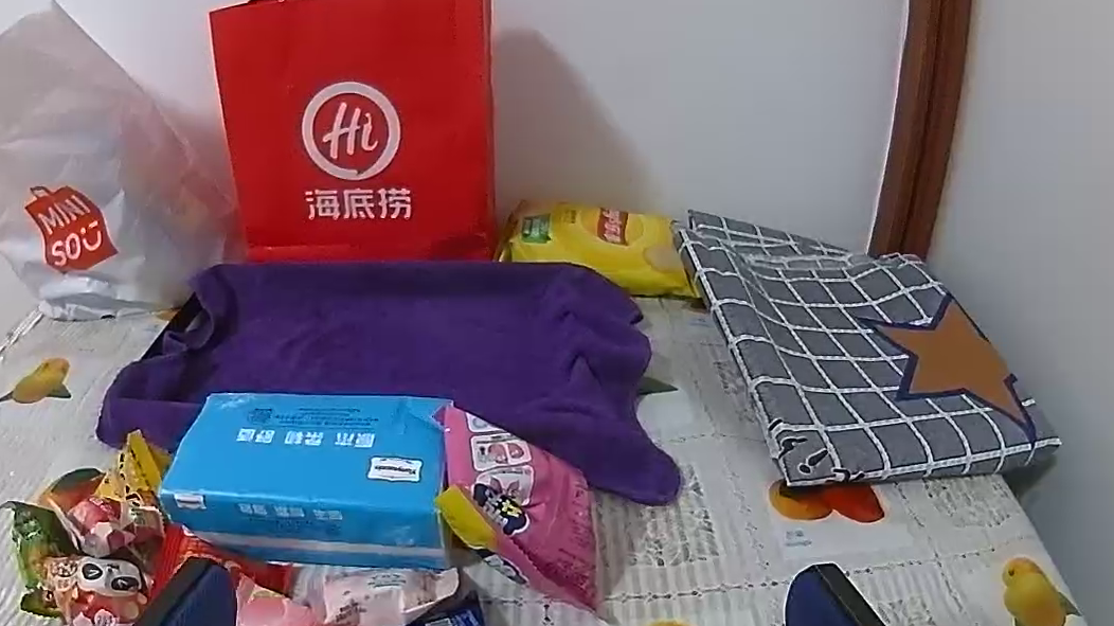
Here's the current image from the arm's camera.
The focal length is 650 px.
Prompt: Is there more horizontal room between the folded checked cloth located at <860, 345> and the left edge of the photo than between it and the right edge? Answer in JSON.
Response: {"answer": "yes"}

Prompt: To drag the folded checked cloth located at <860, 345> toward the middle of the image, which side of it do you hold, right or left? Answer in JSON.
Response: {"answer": "left"}

